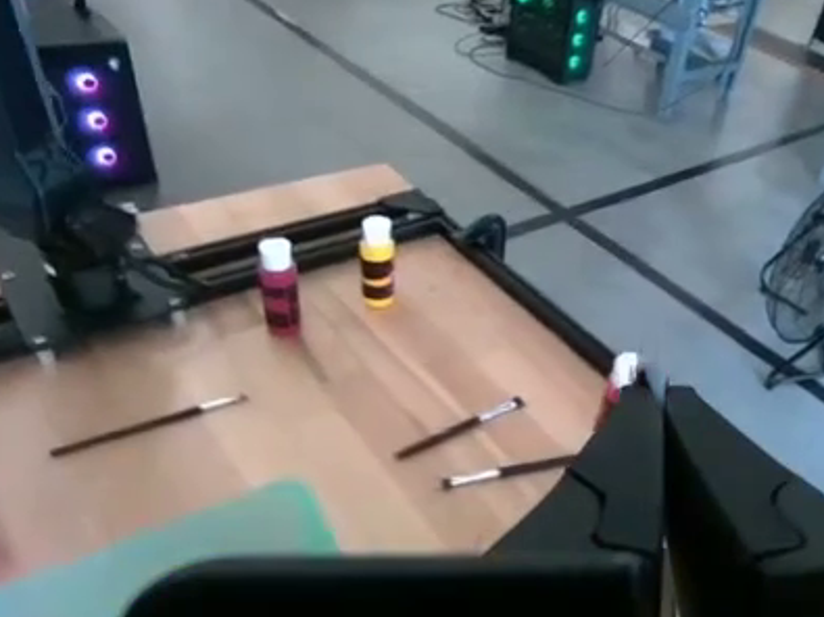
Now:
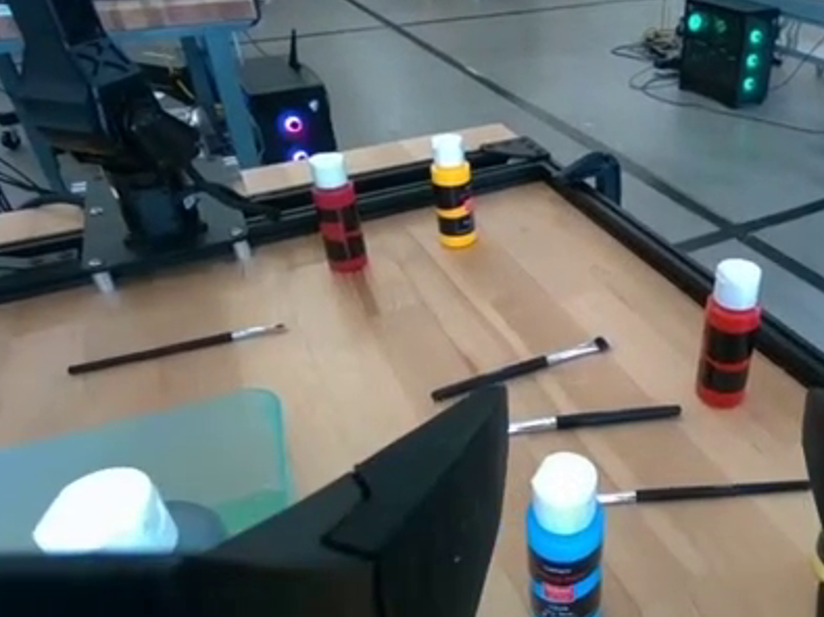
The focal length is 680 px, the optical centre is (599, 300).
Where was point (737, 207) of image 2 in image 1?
[565, 188]
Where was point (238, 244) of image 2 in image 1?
[175, 313]
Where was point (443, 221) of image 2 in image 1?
[367, 288]
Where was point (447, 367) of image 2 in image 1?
[401, 429]
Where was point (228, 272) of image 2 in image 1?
[164, 338]
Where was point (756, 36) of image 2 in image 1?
[582, 16]
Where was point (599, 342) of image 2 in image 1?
[516, 400]
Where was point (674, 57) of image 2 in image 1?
[501, 23]
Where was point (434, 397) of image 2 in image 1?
[397, 456]
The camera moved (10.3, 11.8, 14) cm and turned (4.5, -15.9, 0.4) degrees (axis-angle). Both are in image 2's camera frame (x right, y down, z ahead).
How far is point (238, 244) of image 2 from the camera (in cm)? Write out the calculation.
Same point in image 1: (175, 313)
Lens distortion: small
With the camera's turn undone = (175, 313) rotated by (-4.5, 15.9, -0.4) degrees = (403, 364)
Disparity in x = 403 - 238 = 165 px
Pixels from centre = 403 - 599 = -196 px
Depth = (focal length * move right - pixels from centre * move ahead) / disparity = (680 * 10.3 - (-196) * 14) / 165 = (7004 - (-2744)) / 165 = 9748 / 165 = 59.1 cm
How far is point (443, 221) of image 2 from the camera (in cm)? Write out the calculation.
Same point in image 1: (367, 288)
Lens distortion: small
With the camera's turn undone = (367, 288) rotated by (-4.5, 15.9, -0.4) degrees = (564, 342)
Disparity in x = 564 - 443 = 121 px
Pixels from centre = 564 - 599 = -35 px
Depth = (focal length * move right - pixels from centre * move ahead) / disparity = (680 * 10.3 - (-35) * 14) / 121 = (7004 - (-490)) / 121 = 7494 / 121 = 61.9 cm
